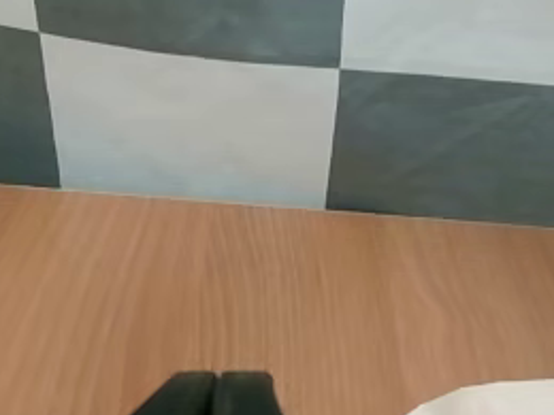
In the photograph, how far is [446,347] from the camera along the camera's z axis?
1.216 ft

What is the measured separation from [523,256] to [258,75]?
0.171m

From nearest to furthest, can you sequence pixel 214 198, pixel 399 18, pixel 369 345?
pixel 369 345
pixel 399 18
pixel 214 198

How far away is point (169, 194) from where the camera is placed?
466 millimetres

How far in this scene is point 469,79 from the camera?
0.430m

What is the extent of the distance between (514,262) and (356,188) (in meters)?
0.094

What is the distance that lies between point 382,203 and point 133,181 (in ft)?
0.453

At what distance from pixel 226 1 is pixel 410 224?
0.159 m

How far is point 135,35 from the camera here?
42.7cm

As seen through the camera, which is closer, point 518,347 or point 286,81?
point 518,347

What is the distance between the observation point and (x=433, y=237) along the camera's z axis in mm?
457

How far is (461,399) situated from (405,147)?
21.0 cm

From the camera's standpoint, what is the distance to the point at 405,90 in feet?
1.423

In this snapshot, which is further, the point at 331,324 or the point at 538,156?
the point at 538,156

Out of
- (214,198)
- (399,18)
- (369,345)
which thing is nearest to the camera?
(369,345)

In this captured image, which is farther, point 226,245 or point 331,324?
point 226,245

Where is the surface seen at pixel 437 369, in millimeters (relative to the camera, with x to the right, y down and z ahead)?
(70, 71, 356)

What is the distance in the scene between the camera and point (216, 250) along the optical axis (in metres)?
0.438

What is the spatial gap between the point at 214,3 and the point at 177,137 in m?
0.075

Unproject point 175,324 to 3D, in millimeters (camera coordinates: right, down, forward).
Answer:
(-46, 54, 379)

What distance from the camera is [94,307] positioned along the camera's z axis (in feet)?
1.277

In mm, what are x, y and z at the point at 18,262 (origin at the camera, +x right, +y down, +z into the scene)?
(-129, 28, 420)

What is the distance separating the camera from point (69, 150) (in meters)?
0.461
